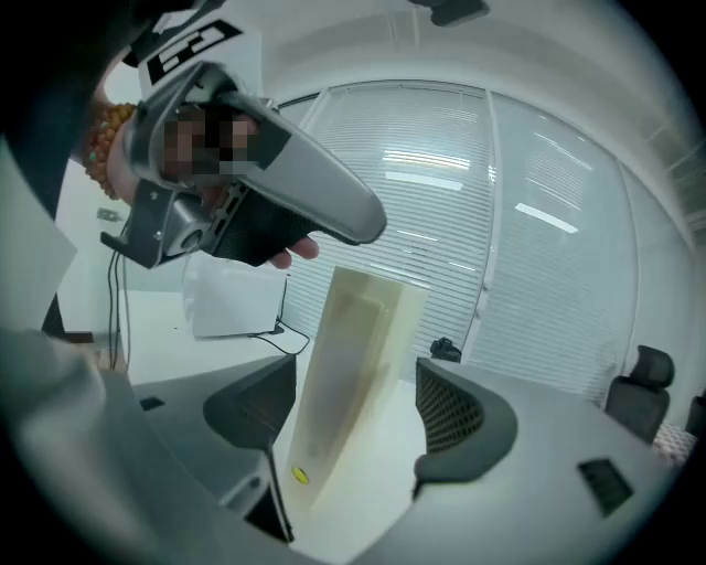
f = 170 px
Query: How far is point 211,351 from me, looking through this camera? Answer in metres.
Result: 0.377m
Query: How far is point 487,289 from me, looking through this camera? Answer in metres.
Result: 0.477m
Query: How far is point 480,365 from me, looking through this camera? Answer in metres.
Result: 0.467m
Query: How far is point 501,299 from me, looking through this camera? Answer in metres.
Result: 0.461m
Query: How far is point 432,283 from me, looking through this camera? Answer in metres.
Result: 0.565m
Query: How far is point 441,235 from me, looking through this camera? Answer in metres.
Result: 0.562m
